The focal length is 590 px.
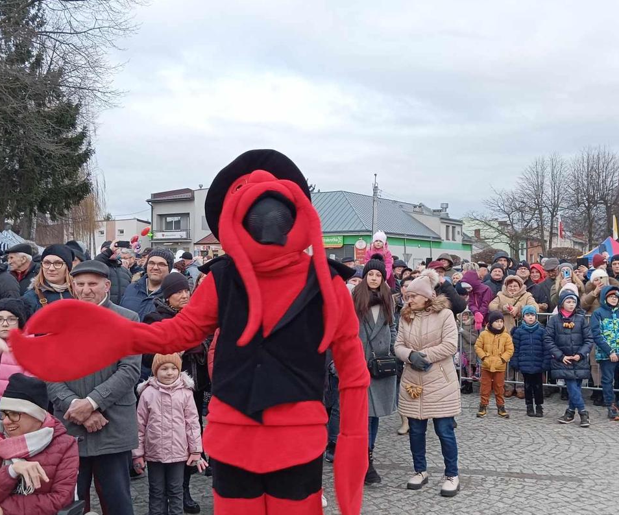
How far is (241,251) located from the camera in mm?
2511

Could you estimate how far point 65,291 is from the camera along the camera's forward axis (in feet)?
16.0

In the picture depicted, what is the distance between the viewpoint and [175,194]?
2627 inches

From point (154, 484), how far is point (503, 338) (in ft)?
17.6

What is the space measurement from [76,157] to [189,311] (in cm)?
1985

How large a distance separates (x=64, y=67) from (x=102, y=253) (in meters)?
11.0

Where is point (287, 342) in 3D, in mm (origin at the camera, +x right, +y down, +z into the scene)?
(-94, 364, 2525)

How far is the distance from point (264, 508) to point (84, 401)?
1.65m

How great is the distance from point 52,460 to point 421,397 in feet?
9.84

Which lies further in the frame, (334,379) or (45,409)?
(334,379)

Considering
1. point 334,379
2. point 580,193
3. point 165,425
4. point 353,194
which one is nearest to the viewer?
point 165,425

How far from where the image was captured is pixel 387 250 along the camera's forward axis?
1011 centimetres

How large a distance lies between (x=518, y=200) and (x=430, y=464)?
35.9 meters

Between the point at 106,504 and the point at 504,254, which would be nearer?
the point at 106,504

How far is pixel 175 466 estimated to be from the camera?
4291mm

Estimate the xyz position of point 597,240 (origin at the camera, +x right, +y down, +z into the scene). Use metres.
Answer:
(18.22, -1.09, 37.10)

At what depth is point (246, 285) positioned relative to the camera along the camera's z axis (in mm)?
2509

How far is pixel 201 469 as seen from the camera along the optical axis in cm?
445

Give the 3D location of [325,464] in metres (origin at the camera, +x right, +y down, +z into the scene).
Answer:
(0.16, 2.06, 5.85)

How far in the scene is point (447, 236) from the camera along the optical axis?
6385 centimetres

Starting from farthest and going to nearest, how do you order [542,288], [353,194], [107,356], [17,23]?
1. [353,194]
2. [17,23]
3. [542,288]
4. [107,356]

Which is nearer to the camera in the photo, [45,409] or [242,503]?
[242,503]

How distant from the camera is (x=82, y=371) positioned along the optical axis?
2.36 metres
